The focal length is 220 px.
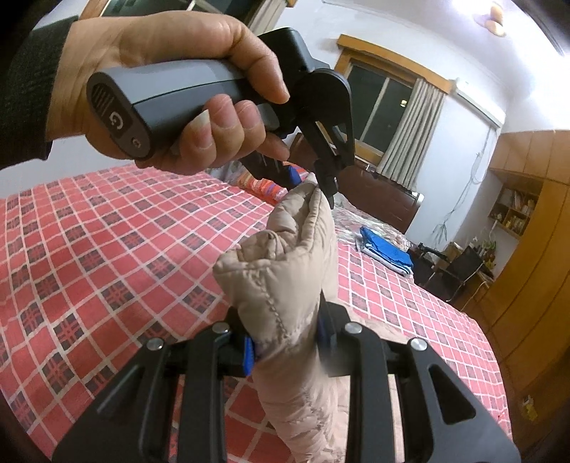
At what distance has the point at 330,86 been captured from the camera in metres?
0.116

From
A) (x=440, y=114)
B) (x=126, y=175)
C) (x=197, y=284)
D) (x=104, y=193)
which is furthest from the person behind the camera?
(x=440, y=114)

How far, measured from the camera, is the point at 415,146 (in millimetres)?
2278

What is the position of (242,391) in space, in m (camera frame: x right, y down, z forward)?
(-0.053, 0.193, 0.214)

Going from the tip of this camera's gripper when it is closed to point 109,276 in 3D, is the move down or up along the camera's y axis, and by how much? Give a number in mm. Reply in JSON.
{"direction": "down", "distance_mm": 30}

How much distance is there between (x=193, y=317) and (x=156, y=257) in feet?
0.466

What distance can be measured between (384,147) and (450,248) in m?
1.671

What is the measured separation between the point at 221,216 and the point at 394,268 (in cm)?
142.2

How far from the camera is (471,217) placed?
2.297 m

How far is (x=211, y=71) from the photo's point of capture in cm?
6.3

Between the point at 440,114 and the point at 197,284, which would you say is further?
the point at 440,114

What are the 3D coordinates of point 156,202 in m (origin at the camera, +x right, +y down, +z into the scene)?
(-0.334, -0.082, 0.493)

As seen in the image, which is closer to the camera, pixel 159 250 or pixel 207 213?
pixel 159 250

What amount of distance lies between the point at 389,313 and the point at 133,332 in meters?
0.517

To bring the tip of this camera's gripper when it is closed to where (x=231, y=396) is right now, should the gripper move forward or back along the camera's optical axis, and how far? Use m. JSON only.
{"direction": "forward", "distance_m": 0.074}

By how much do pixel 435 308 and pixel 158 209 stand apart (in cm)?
86.7

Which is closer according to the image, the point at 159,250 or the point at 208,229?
the point at 159,250

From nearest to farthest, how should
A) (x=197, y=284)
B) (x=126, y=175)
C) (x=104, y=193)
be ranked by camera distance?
(x=197, y=284)
(x=104, y=193)
(x=126, y=175)

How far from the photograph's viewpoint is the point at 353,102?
8.509 ft

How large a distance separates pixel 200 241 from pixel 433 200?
3028 mm

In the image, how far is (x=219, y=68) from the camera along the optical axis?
6.6 centimetres

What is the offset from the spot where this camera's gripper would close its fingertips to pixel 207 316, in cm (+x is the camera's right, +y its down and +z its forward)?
(-11.7, 8.5, 16.4)

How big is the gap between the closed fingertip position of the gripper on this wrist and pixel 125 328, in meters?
0.246

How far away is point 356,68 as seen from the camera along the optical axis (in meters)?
2.378

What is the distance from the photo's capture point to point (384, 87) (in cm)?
233.6

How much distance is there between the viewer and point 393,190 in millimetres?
2604

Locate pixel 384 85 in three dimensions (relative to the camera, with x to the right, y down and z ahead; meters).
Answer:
(1.385, -2.099, 2.329)
